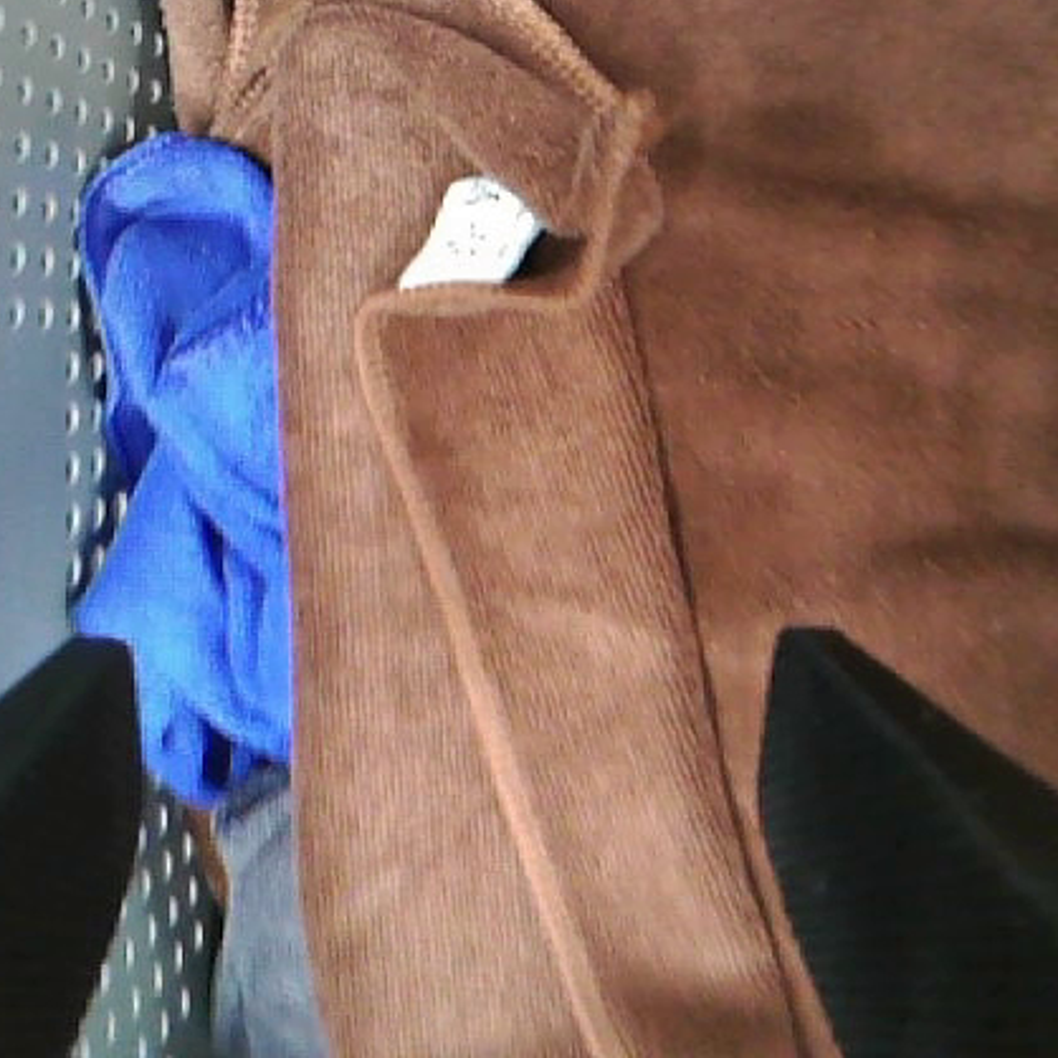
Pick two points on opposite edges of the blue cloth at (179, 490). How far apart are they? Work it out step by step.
Actual size ≈ 13.9 cm
Edge pixels: (169, 135), (189, 800)
Size in pixels = √((189 - 169)² + (800 - 135)²) = 665 px
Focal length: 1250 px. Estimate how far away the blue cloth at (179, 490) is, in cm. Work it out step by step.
Depth = focal length · actual size / size in pixels = 1250 · 13.9 / 665 = 26.1 cm
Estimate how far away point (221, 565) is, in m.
0.26
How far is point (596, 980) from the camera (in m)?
0.21
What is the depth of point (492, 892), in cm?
21.6
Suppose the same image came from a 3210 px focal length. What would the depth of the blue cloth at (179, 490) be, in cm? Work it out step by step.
Depth = focal length · actual size / size in pixels = 3210 · 13.9 / 665 = 67.1 cm
